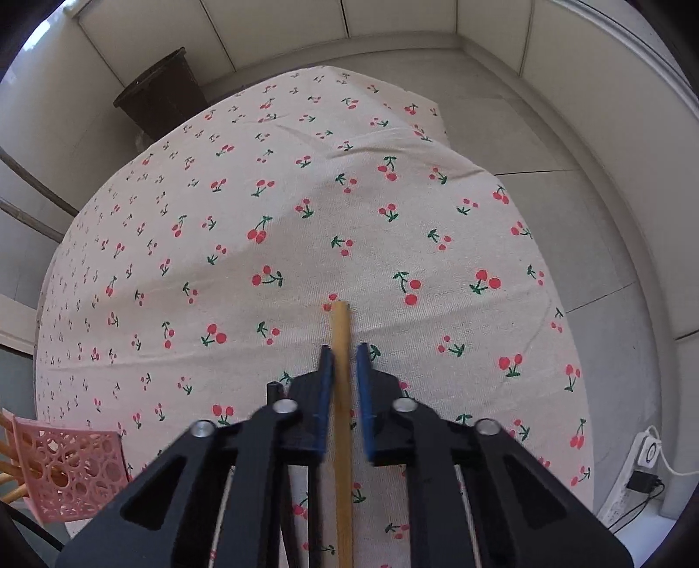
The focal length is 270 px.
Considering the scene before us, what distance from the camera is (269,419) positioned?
0.072 meters

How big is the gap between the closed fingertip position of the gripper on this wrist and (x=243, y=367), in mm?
55

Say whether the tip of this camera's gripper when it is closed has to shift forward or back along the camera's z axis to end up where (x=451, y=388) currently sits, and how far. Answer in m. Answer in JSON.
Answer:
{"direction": "back", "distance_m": 0.018}

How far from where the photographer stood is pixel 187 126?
0.714 feet

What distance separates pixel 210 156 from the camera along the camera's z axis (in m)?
0.186

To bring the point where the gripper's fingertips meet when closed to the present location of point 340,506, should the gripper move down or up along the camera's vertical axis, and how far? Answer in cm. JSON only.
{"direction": "down", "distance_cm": 6.7}

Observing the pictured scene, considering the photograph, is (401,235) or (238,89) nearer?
(401,235)

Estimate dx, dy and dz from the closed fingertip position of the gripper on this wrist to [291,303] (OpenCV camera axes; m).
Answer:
(-0.028, -0.029, 0.007)

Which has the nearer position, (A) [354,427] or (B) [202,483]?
(B) [202,483]

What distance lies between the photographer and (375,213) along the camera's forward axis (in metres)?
0.146

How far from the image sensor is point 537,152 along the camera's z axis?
0.442 metres

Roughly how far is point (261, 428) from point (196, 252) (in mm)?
125

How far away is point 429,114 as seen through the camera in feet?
0.731

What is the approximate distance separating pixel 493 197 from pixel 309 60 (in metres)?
0.936

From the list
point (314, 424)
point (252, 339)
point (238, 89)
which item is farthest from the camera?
point (238, 89)

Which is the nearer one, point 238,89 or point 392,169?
point 392,169

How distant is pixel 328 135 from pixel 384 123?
0.131 feet

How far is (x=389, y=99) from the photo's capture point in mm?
215

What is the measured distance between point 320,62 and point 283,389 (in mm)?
1024

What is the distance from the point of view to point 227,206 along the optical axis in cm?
15.9

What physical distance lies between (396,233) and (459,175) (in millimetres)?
62

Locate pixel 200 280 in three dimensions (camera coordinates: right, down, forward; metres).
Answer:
(-0.087, -0.005, 0.146)

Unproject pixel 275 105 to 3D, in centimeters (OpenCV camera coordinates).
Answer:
(-6.3, -16.5, 19.6)

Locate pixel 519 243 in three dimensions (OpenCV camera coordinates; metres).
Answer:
(0.099, -0.026, 0.128)

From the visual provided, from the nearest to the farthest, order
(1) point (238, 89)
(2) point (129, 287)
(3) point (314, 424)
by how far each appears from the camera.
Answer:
(3) point (314, 424), (2) point (129, 287), (1) point (238, 89)

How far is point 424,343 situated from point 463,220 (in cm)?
7.3

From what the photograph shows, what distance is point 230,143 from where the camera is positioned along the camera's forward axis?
0.612 ft
